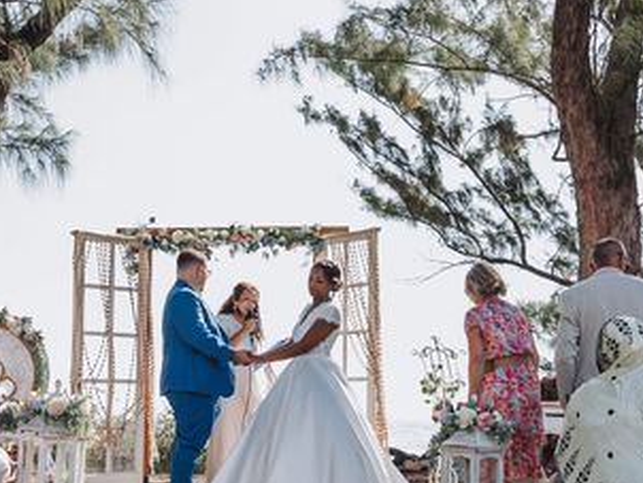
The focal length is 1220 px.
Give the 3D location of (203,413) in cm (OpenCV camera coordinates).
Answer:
(-70, 103, 723)

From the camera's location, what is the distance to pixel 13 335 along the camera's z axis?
915cm

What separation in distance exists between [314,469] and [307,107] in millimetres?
5461

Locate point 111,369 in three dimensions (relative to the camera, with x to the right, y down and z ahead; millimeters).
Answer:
(-1756, 1070, 10124)

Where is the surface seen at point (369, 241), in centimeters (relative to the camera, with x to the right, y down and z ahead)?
(41, 0, 1067)

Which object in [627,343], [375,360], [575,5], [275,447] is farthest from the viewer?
[375,360]

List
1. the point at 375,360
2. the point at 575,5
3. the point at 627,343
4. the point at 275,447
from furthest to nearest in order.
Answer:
the point at 375,360, the point at 575,5, the point at 275,447, the point at 627,343

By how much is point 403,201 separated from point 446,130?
0.76 m

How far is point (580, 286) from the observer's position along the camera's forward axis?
6.15m

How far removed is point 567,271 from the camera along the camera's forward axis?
467 inches

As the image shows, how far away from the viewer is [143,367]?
33.1 ft

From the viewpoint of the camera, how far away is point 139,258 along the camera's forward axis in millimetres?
10335

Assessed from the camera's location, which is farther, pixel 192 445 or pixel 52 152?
pixel 52 152

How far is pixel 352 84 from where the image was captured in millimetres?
11092

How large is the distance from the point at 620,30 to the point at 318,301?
2.70 meters

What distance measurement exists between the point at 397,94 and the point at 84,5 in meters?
3.06

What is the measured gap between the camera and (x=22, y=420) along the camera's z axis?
248 inches

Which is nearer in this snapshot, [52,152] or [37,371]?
[37,371]

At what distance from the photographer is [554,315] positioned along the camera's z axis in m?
11.3

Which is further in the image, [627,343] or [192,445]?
[192,445]

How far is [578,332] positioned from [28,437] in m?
2.87

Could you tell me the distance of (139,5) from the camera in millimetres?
9747

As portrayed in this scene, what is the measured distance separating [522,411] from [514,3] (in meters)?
5.63
